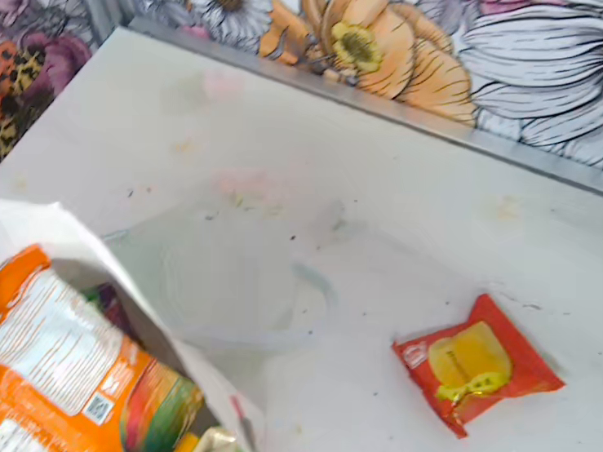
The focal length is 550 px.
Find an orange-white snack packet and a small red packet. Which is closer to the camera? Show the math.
Orange-white snack packet: at (49, 386), depth ≈ 28.2 cm
Small red packet: at (473, 365), depth ≈ 42.2 cm
Comparison: 28.2 < 42.2
Closer to the camera: orange-white snack packet
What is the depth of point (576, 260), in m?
0.477
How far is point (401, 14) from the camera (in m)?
0.528
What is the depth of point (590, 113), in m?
0.494
